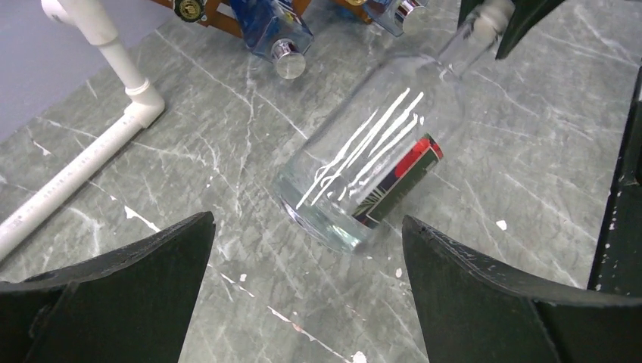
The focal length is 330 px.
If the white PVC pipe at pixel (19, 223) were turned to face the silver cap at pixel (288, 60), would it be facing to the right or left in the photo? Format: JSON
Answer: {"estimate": "right"}
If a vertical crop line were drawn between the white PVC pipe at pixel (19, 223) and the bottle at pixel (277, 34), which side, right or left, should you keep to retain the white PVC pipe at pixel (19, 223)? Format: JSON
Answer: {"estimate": "left"}
